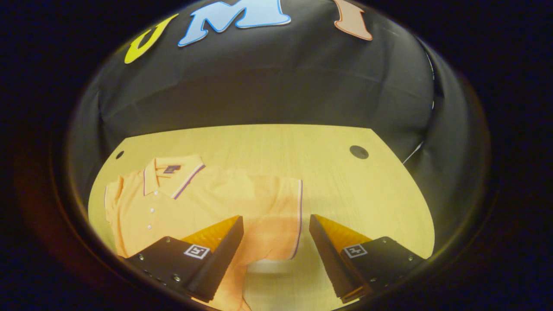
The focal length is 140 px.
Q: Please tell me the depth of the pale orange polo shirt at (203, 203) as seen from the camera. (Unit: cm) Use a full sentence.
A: The distance from the camera to the pale orange polo shirt at (203, 203) is 20.3 cm.
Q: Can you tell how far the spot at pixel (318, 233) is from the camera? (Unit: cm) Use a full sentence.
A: The z-distance from the camera to the spot at pixel (318, 233) is 11.3 cm.
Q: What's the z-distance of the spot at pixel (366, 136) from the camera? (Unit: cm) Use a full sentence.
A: The distance between the lens and the spot at pixel (366, 136) is 38.7 cm.
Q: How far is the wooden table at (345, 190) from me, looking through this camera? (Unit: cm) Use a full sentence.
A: The wooden table at (345, 190) sits 22.7 cm from the camera.
